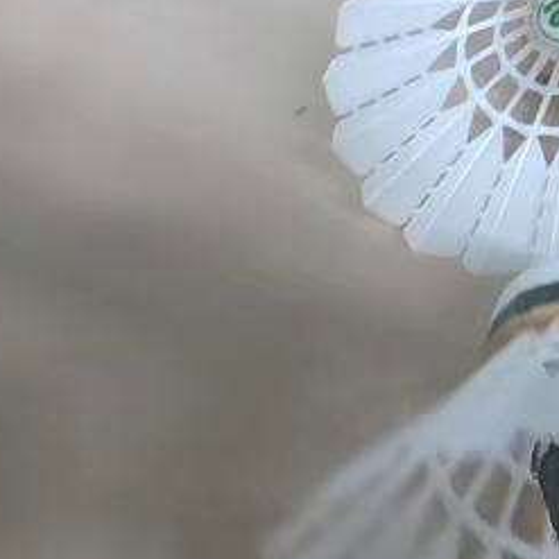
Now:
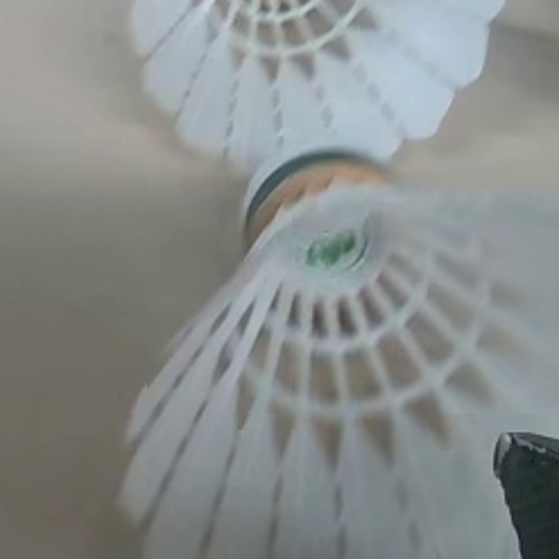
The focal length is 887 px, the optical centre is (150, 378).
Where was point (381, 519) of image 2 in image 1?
moved
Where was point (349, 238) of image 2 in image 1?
moved
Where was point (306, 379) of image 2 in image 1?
moved
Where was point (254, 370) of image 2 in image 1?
moved
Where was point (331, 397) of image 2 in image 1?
moved
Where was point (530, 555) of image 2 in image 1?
on the gripper
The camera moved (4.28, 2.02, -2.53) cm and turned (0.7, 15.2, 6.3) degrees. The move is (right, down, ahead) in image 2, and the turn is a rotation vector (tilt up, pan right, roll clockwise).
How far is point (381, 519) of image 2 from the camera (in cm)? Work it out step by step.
In image 1: it moved, so can't triangulate
Depth ≈ 12.5 cm
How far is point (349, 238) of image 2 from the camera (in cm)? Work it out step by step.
In image 1: it moved, so can't triangulate
Depth ≈ 15.7 cm
